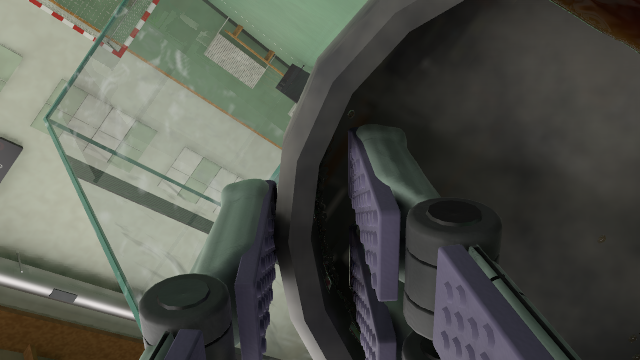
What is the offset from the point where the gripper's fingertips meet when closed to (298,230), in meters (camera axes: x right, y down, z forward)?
(-0.004, -0.003, -0.004)

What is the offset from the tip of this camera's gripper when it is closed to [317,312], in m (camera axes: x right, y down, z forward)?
(0.001, 0.016, -0.001)

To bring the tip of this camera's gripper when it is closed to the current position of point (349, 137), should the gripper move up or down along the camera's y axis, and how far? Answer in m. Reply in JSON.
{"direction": "up", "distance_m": 0.025}

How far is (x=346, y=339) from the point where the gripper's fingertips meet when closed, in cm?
2.7

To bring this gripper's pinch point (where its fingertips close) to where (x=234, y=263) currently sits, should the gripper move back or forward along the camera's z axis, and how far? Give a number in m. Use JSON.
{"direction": "back", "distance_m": 0.024}

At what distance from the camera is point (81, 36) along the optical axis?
11805mm

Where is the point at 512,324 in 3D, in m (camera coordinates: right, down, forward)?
(0.022, 0.017, 0.065)

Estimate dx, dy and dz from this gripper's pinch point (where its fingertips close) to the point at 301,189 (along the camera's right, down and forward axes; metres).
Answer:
(-0.003, -0.012, -0.006)

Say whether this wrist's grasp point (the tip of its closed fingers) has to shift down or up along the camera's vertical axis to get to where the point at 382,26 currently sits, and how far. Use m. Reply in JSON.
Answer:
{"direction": "up", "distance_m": 0.045}

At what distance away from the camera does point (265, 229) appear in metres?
0.118

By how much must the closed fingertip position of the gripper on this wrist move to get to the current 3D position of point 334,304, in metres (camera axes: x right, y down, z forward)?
(0.005, 0.019, 0.022)

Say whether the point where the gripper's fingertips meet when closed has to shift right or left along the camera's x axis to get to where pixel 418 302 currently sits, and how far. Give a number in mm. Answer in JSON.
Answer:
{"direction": "right", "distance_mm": 17}

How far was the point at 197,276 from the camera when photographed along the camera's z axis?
0.326 ft

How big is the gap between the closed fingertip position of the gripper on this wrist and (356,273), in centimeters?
1.2

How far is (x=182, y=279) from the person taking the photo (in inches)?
3.84

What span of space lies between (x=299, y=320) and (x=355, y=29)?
6.5 cm

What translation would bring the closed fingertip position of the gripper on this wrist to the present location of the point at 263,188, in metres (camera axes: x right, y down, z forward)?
(-0.012, -0.012, 0.005)

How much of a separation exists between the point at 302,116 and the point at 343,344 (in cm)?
5.3

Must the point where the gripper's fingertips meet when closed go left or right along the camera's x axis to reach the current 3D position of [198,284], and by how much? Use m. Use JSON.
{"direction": "left", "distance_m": 0.019}
